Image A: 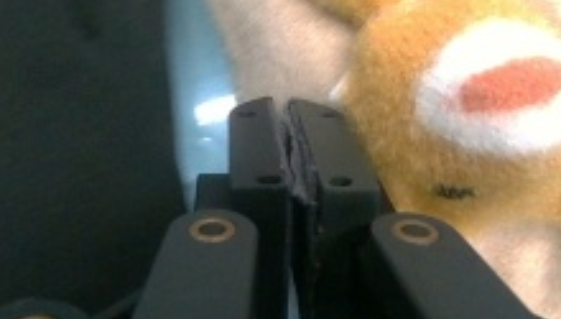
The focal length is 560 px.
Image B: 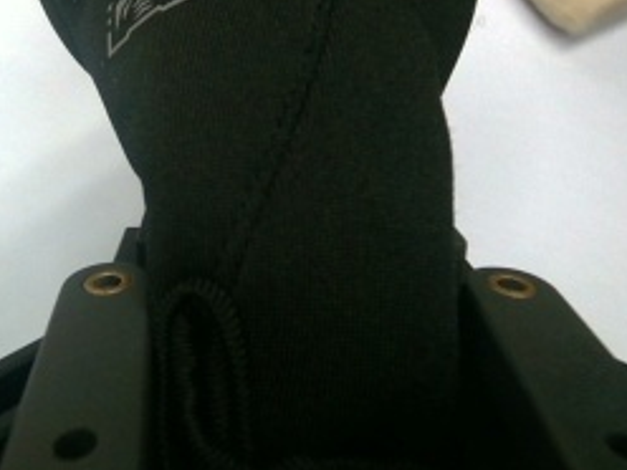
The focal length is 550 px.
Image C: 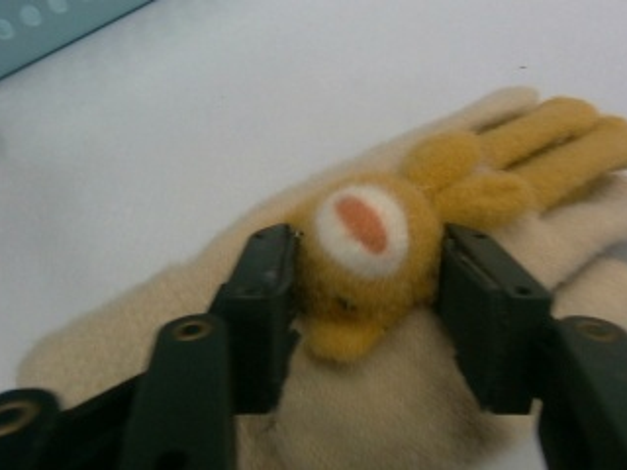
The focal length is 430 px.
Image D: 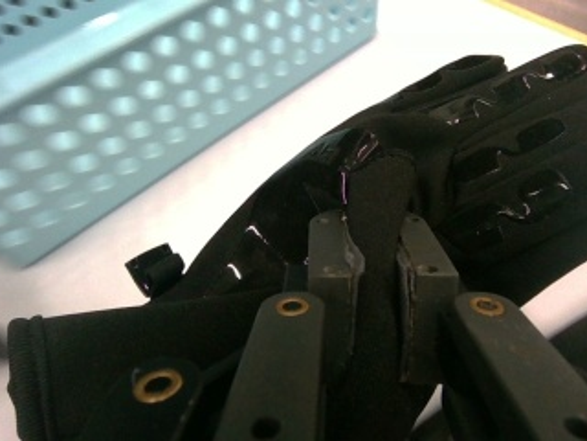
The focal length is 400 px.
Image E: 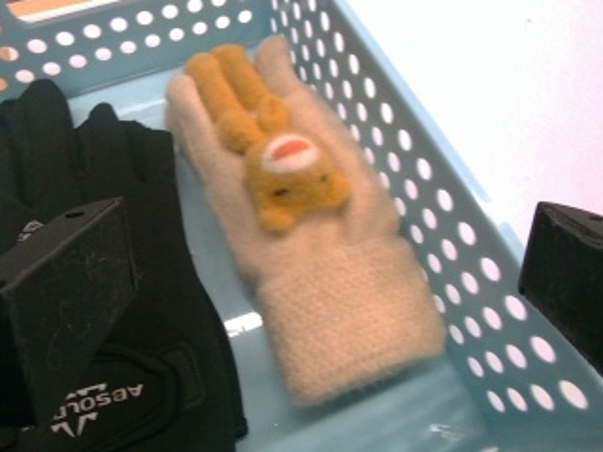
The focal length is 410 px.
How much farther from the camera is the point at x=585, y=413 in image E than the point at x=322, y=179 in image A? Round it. 5 centimeters
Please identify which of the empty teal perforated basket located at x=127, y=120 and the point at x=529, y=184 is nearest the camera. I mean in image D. the point at x=529, y=184
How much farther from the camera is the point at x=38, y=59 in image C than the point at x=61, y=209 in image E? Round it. 5 centimeters
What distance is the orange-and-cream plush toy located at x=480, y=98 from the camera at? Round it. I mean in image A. 8 centimeters
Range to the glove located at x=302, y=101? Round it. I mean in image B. 7 centimeters
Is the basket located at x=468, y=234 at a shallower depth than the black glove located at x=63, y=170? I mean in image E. yes
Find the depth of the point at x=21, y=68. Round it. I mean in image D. 32 centimeters
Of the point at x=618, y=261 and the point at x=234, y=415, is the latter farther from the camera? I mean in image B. no
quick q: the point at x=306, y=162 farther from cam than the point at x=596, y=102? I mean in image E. no
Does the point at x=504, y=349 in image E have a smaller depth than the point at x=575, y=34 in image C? yes
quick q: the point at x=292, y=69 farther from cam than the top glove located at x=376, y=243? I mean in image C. yes
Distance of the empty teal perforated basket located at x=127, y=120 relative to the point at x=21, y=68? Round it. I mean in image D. 19 centimeters
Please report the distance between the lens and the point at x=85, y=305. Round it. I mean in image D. 20 centimeters
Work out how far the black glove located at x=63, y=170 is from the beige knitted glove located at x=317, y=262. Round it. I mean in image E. 13 centimeters
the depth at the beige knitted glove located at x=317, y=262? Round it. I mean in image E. 17 centimeters
